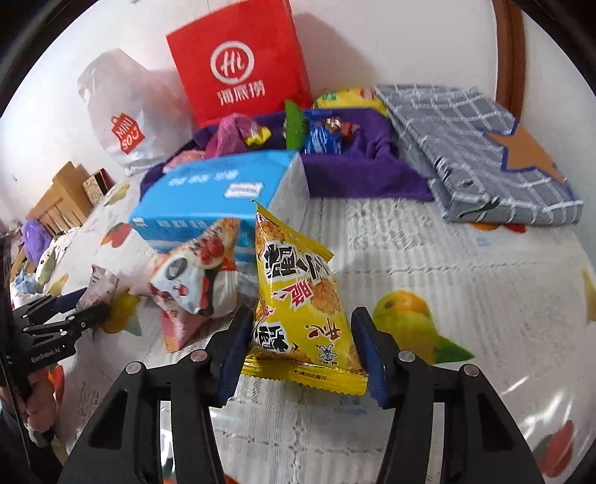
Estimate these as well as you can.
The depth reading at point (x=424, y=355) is four inches.
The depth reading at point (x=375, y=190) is eight inches.
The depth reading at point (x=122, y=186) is fifteen inches.
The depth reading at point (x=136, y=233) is ten inches.
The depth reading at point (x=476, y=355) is four inches.
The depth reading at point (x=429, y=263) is six inches.
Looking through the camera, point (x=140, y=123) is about thirteen inches away.
